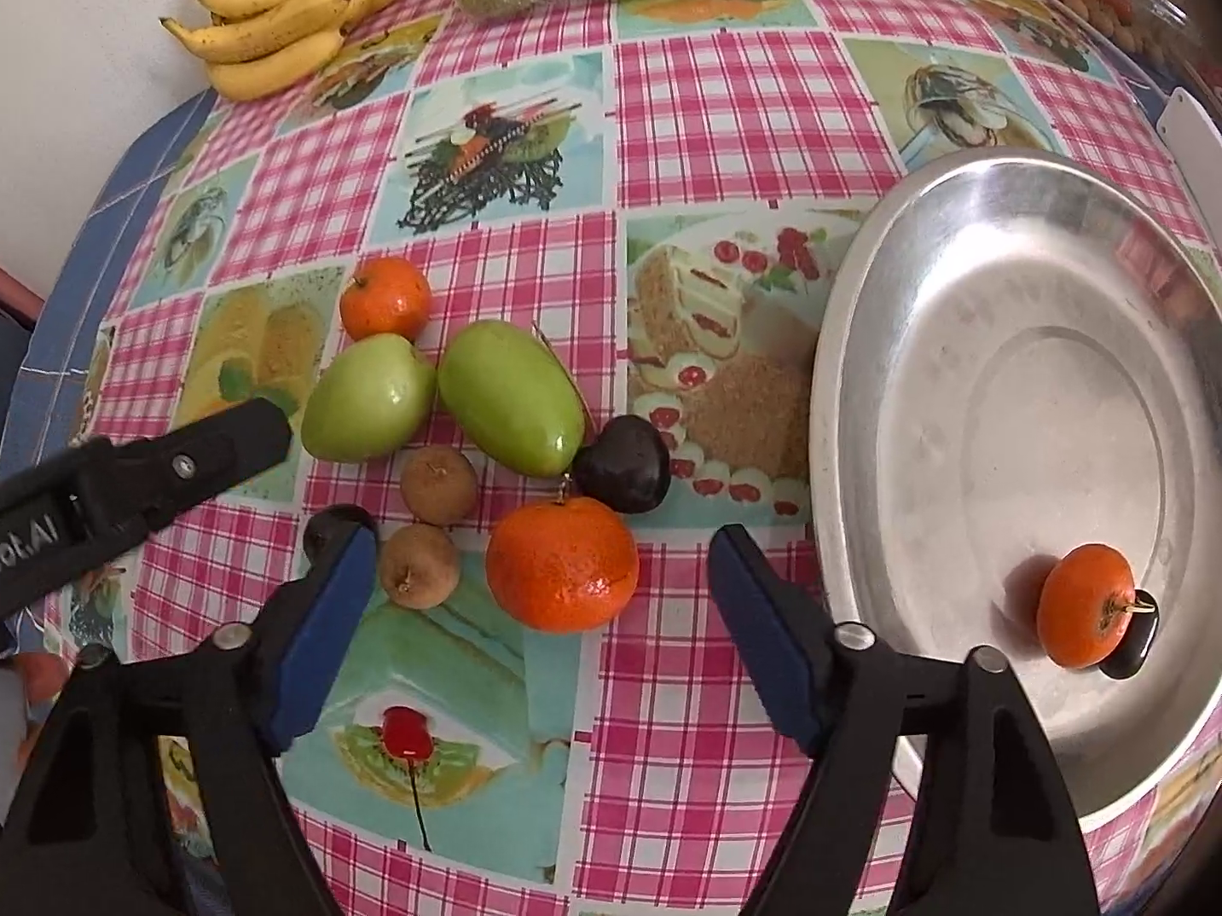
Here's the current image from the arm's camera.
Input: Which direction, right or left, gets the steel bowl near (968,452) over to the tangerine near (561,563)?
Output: left
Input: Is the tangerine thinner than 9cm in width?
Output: yep
